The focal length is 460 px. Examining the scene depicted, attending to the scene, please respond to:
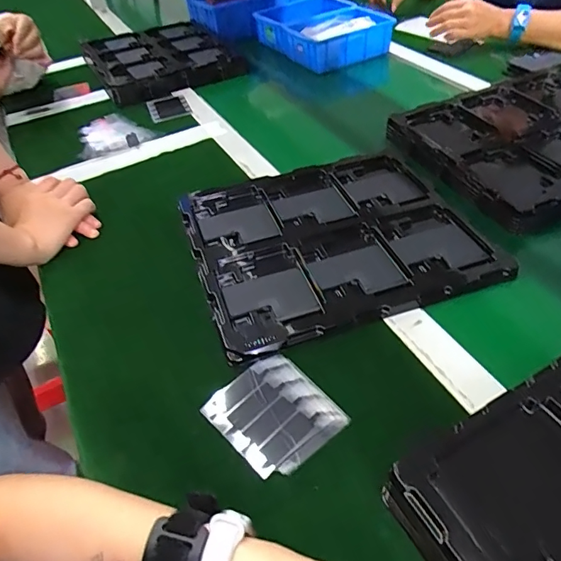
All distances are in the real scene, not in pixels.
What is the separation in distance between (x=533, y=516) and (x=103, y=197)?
0.637 meters

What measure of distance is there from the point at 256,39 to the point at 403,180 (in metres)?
0.621

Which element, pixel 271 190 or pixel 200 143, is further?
pixel 200 143

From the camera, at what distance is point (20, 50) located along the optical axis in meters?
0.775

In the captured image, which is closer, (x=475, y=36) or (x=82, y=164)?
(x=82, y=164)

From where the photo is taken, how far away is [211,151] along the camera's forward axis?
0.728 m

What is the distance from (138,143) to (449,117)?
50.2cm

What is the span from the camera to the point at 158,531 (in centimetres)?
28.6

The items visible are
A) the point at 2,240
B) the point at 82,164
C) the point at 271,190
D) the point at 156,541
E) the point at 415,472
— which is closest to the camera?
the point at 156,541

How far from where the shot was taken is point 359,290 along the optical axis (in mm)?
493

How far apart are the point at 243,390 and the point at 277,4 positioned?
37.75 inches

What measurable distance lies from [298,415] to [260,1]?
99.2 cm

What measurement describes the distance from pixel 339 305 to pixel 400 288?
0.070 m

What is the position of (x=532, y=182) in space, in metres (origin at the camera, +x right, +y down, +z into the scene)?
(0.318, -0.124, 0.585)

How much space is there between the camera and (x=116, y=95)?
84.9 cm

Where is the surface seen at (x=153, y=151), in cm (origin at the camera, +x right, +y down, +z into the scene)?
(-20.8, -21.0, 75.9)

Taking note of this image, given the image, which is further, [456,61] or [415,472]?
[456,61]

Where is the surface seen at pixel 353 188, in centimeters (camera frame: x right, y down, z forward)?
(9.8, -12.3, 62.2)

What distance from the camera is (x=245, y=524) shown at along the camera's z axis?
28.2 centimetres

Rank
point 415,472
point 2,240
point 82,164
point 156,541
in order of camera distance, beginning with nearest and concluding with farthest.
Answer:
point 156,541
point 415,472
point 2,240
point 82,164

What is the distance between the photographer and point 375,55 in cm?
96.7

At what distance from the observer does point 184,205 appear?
0.606 metres

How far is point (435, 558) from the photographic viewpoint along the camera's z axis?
313 millimetres
